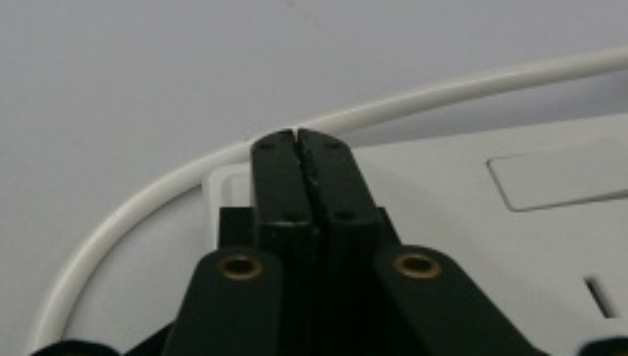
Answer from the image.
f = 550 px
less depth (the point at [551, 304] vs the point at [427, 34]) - The point at [551, 304]
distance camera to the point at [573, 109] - 168 millimetres
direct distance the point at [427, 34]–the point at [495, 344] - 146 millimetres
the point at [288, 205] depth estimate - 81 millimetres
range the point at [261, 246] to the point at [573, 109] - 126 millimetres
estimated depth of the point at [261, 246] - 78 millimetres
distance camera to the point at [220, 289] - 66 millimetres
